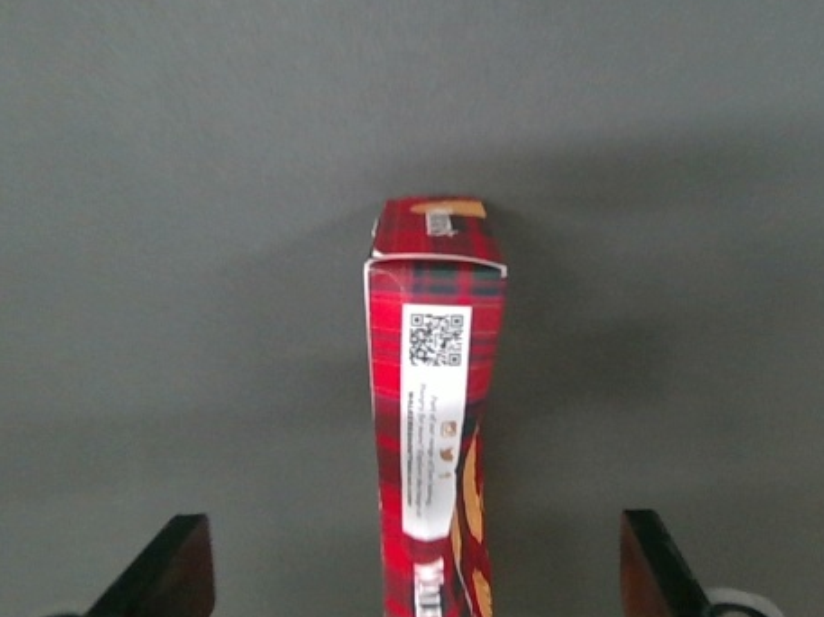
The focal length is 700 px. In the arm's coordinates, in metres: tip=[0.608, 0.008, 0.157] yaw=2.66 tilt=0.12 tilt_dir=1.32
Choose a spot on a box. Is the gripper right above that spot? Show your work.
Box: at (437, 448)
Spot straight below the gripper: (416, 427)
Offset right in the image: about 0.006 m
Offset up in the image: about -0.007 m
Image right, in the arm's axes = (cos(yaw), sin(yaw)) = (cos(2.66), sin(2.66)) = (-0.886, 0.463)
Image up, in the arm's axes = (-sin(yaw), cos(yaw)) = (-0.463, -0.886)
Move = offset right * image right + offset up * image up = 0.006 * (-0.886, 0.463) + (-0.007) * (-0.463, -0.886) = (-0.002, 0.009) m
Target = tip + move = (0.608, 0.008) + (-0.002, 0.009) = (0.606, 0.017) m
Length of the move = sqrt((-0.002)^2 + 0.009^2) = 0.009 m
Lined up (within 0.02 m)? 0.009 < 0.02, so yes
